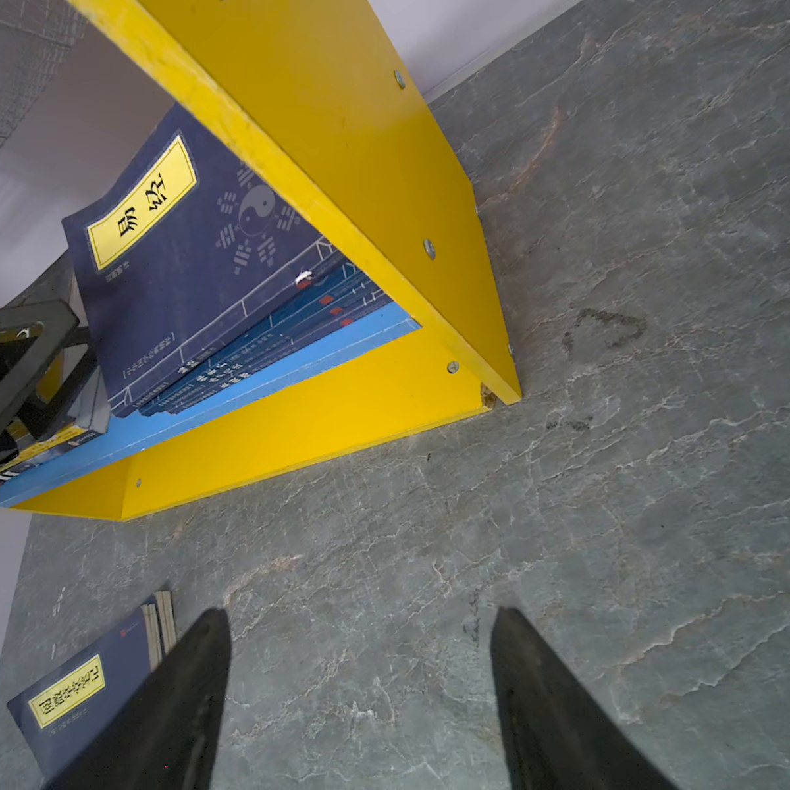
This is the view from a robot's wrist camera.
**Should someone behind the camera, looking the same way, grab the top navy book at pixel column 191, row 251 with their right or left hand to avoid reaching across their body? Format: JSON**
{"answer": "left"}

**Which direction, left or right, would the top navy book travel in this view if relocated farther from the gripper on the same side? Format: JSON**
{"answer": "left"}

